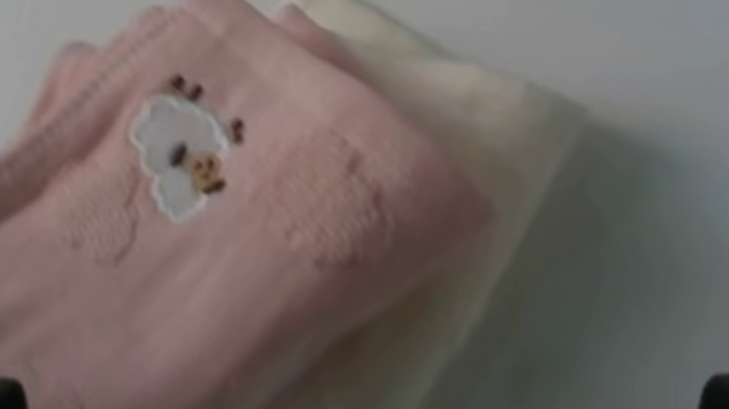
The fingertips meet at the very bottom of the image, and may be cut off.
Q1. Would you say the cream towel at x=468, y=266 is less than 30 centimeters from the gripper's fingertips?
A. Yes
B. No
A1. A. Yes

